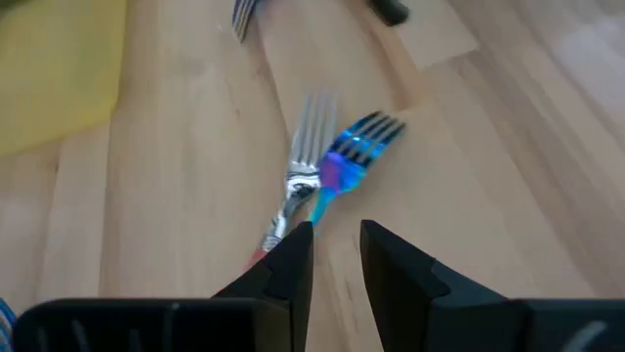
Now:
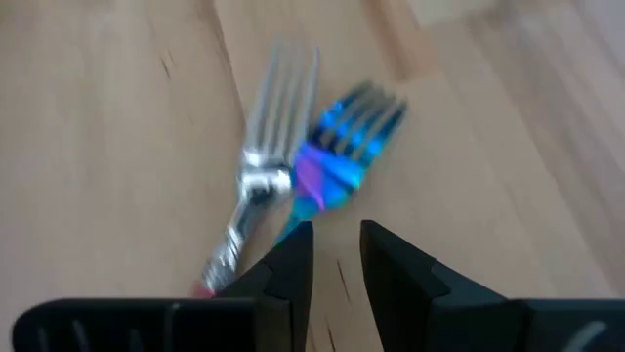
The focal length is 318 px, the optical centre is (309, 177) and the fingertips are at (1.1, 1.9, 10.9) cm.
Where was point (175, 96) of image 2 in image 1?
[243, 129]
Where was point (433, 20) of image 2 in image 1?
[427, 64]
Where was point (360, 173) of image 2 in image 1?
[366, 168]
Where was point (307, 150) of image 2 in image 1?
[329, 156]
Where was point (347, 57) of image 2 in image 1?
[362, 95]
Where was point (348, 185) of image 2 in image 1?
[358, 176]
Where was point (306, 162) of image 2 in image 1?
[328, 164]
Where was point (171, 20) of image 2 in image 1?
[241, 78]
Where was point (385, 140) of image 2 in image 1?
[385, 147]
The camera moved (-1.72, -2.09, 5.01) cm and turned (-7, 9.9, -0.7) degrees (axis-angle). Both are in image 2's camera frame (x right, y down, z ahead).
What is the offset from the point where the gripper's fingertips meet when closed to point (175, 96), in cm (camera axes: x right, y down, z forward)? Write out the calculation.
Same point in image 1: (243, 129)
Lens distortion: small
Without the rotation = (243, 129) rotated by (7, -9.9, 0.7) degrees = (181, 83)
Shift in y = 83 - 96 = -13 px
Pixels from centre = 83 - 177 = -94 px
Depth = (focal length × move down - pixels from centre × move ahead) / shift = (318 × (-2.09) - (-94) × 5.01) / (-13) = (-664.62 - (-470.94)) / (-13) = -193.68 / (-13) = 14.9 cm
Right of the camera = (x - centre x) × depth / focal length = (175 - 309) × 14.9 / 318 = -6.3 cm
Down from the camera = (y - centre y) × depth / focal length = (96 - 177) × 14.9 / 318 = -3.8 cm
From the fingertips = (right, down, depth) - fingertips = (-6.3, -3.8, 14.9) - (1.1, 1.9, 10.9) = (-7.4, -5.7, 4.0) cm
Between the fingers? no
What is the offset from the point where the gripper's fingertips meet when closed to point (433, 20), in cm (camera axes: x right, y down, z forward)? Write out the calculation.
Same point in image 1: (427, 64)
Lens distortion: small
Without the rotation = (427, 64) rotated by (7, -9.9, 0.7) degrees = (374, 26)
Shift in x = 374 - 433 = -59 px
Pixels from centre = 374 - 309 = 65 px
Depth = (focal length × move right - pixels from centre × move ahead) / shift = (318 × (-1.72) - 65 × 5.01) / (-59) = (-546.96 - 325.65) / (-59) = -872.61 / (-59) = 14.8 cm
Right of the camera = (x - centre x) × depth / focal length = (433 - 309) × 14.8 / 318 = 5.8 cm
Down from the camera = (y - centre y) × depth / focal length = (20 - 177) × 14.8 / 318 = -7.3 cm
From the fingertips = (right, down, depth) - fingertips = (5.8, -7.3, 14.8) - (1.1, 1.9, 10.9) = (4.7, -9.2, 3.9) cm
Between the fingers? no
